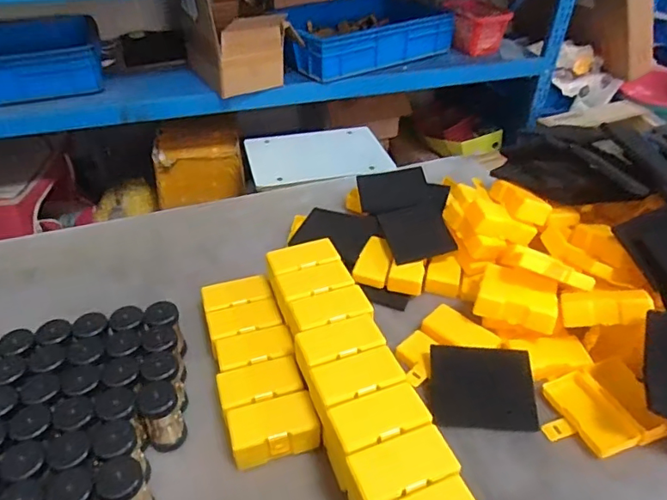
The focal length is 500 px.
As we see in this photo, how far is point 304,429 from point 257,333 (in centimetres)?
12.6

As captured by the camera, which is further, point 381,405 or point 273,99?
point 273,99

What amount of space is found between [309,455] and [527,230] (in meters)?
0.376

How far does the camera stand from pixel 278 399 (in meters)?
0.475

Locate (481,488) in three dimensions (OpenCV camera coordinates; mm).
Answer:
(131, 211, 452)

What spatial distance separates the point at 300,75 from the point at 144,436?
1142mm

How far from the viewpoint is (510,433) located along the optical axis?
1.623 ft

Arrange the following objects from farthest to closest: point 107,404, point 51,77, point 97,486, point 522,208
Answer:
point 51,77 > point 522,208 > point 107,404 > point 97,486

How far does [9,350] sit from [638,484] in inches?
23.66

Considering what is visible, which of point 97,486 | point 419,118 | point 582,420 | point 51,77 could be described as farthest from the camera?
point 419,118

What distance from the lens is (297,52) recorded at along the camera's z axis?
133.3 centimetres

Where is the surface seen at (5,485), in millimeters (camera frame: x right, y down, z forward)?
(-255, 183, 380)

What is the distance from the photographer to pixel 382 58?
1367 millimetres

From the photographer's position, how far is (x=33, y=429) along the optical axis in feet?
1.375

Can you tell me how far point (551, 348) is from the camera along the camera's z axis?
0.543 m

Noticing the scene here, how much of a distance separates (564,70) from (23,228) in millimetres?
1629

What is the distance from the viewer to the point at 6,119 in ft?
4.017

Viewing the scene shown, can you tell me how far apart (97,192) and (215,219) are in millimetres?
1046

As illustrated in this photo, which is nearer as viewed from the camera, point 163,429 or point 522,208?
point 163,429

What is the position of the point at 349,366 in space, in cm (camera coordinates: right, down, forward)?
(1.4, 10.5, 45.5)

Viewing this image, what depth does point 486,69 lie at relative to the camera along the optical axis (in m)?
1.495

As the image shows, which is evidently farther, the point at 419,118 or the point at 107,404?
the point at 419,118

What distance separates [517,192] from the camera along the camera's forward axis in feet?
2.025
